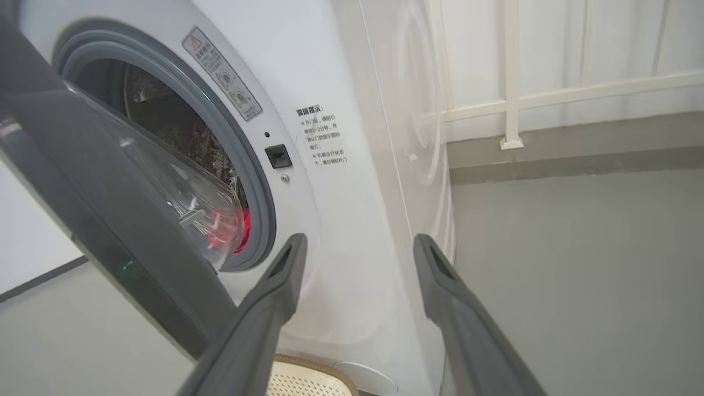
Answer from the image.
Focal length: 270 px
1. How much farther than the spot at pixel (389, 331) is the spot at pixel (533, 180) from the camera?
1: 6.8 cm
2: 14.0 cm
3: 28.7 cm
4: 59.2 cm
4
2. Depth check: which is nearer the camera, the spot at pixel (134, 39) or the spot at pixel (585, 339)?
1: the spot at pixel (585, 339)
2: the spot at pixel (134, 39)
2
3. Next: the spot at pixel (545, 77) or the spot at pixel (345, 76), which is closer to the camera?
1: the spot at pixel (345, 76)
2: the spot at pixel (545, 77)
1
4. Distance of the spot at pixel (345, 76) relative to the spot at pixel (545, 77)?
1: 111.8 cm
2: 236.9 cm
1
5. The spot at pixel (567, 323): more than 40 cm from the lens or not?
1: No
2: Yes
2
